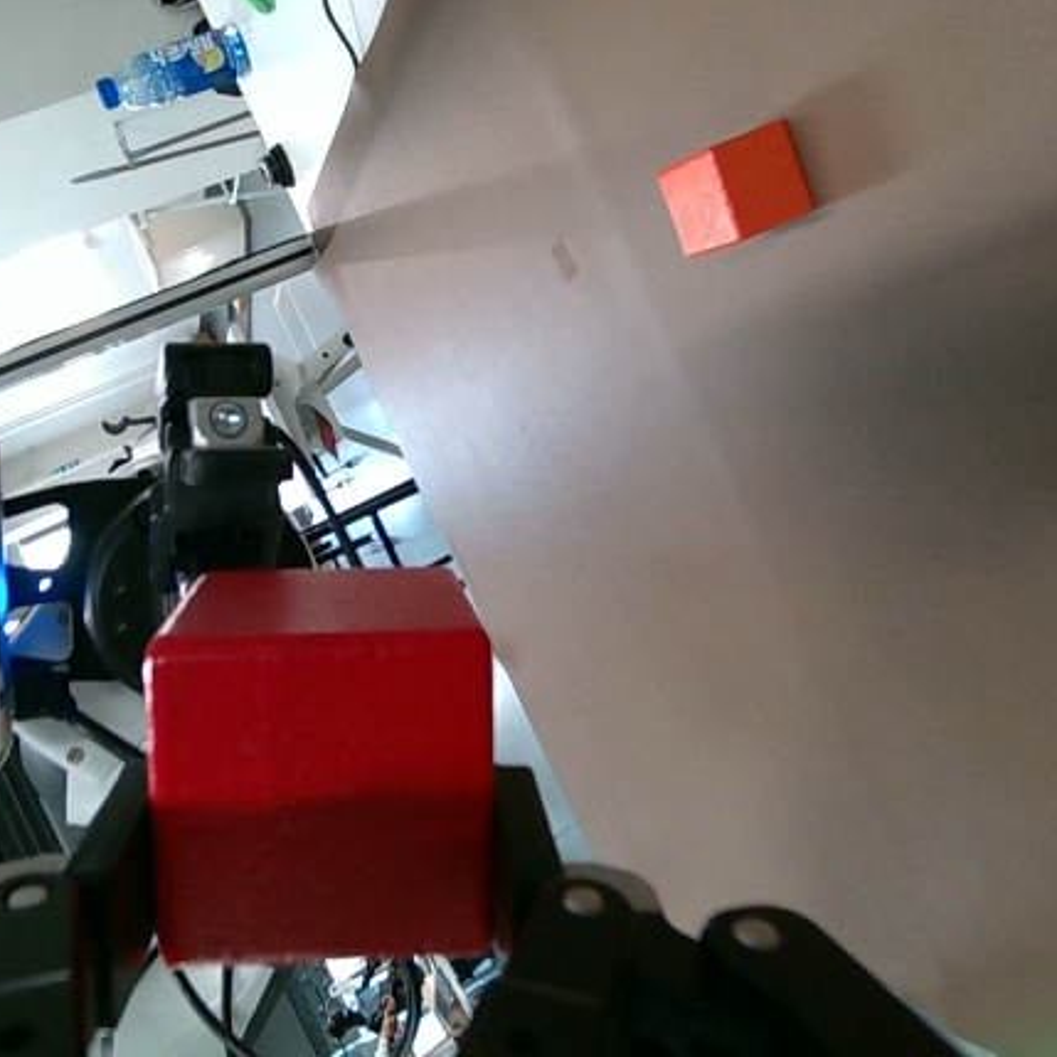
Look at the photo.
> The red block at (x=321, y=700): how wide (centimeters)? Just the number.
5.0
